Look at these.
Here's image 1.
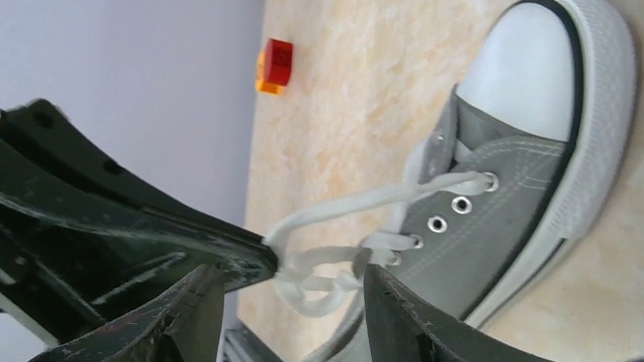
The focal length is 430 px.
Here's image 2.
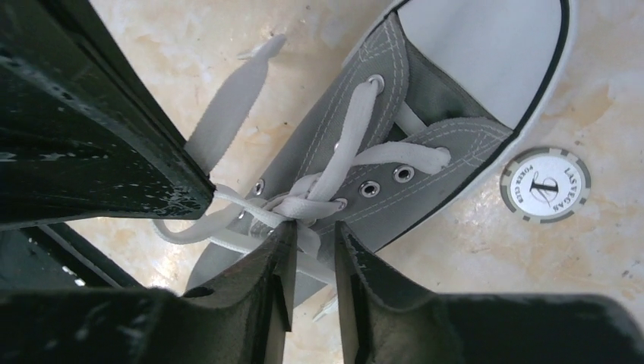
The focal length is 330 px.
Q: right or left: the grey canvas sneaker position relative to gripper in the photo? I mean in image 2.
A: right
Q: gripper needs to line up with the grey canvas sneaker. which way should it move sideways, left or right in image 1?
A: right
